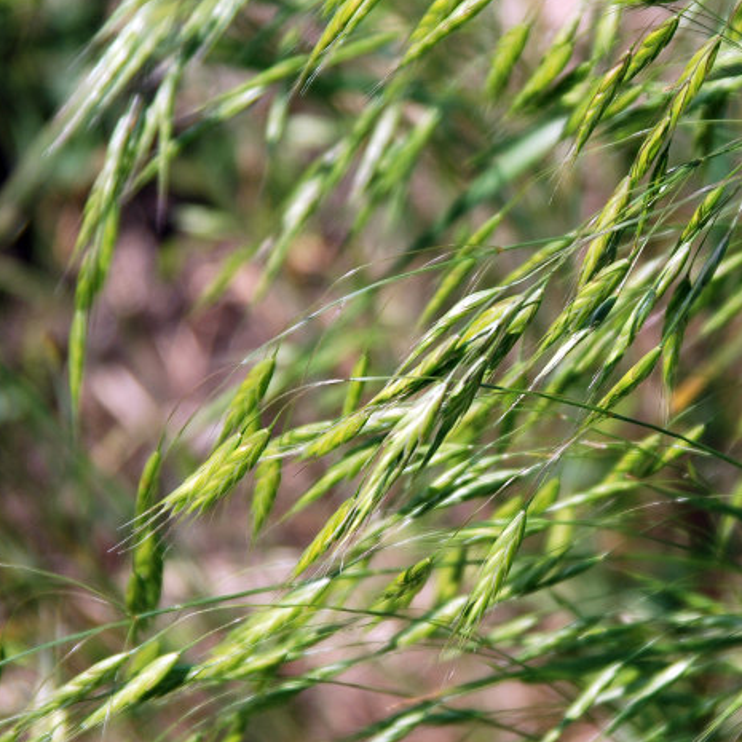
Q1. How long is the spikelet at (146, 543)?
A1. 24mm

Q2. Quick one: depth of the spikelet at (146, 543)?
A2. 274mm

